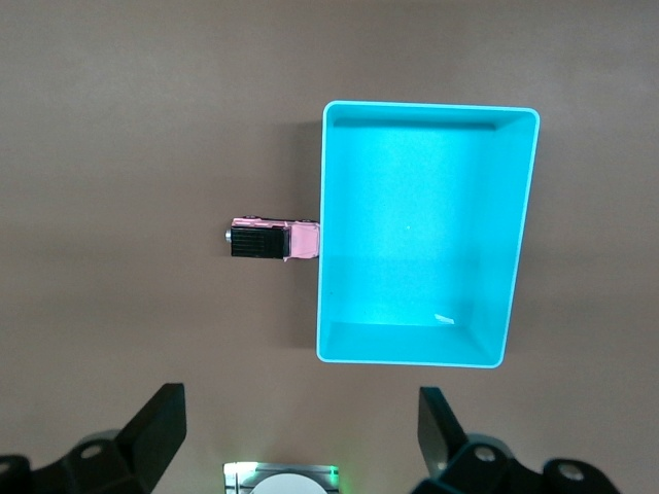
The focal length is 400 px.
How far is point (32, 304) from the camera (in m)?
0.620
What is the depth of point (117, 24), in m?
0.525
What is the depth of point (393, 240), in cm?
58.6
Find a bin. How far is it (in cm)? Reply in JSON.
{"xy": [423, 227], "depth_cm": 58.1}
